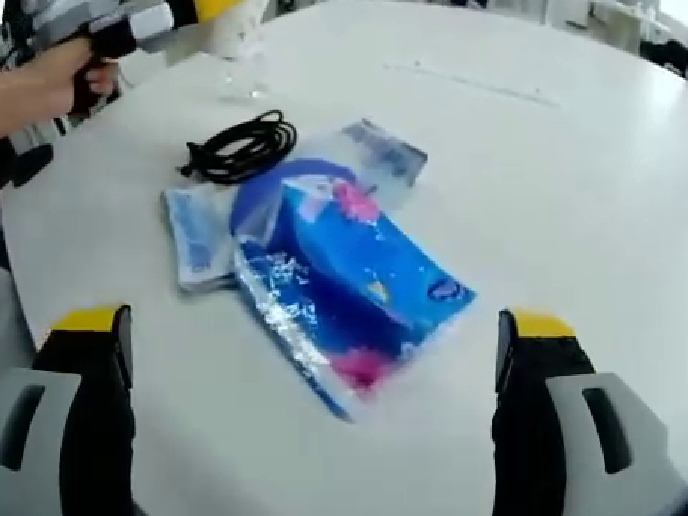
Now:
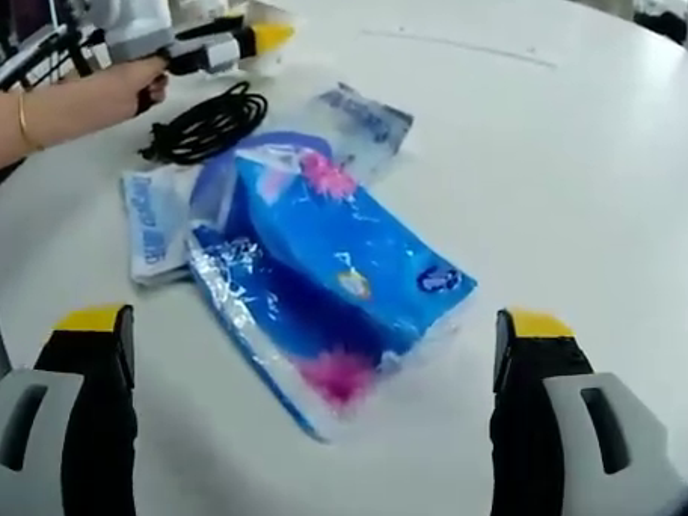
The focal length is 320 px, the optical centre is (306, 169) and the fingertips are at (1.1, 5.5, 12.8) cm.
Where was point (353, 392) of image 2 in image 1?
[375, 380]
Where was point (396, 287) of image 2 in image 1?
[410, 296]
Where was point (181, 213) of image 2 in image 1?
[221, 228]
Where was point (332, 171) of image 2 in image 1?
[360, 199]
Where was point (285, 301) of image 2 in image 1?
[321, 306]
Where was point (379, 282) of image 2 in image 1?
[397, 291]
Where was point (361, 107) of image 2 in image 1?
[382, 143]
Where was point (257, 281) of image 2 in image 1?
[296, 289]
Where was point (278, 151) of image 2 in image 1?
[316, 181]
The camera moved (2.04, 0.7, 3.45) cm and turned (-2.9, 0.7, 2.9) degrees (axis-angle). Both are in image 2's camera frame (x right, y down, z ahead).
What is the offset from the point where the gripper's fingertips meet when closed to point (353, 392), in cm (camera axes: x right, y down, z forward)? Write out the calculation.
Match in image 1: (375, 380)
Lens distortion: too large to triangulate
Estimated depth ≈ 11.4 cm
Right of the camera ≈ 2.0 cm
Down from the camera ≈ 9.8 cm
Offset = (right, down, depth) - fingertips = (2.0, 9.8, 11.4) - (1.1, 5.5, 12.8) = (0.9, 4.3, -1.4) cm
If I closed now, would that point be between the fingertips? no
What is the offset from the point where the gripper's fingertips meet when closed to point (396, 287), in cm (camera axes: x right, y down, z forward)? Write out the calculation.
Match in image 1: (410, 296)
Lens distortion: too large to triangulate
Estimated depth ≈ 13.9 cm
Right of the camera ≈ 4.2 cm
Down from the camera ≈ 5.5 cm
Offset = (right, down, depth) - fingertips = (4.2, 5.5, 13.9) - (1.1, 5.5, 12.8) = (3.1, 0.0, 1.1) cm
If I closed now, would that point be between the fingertips? maybe
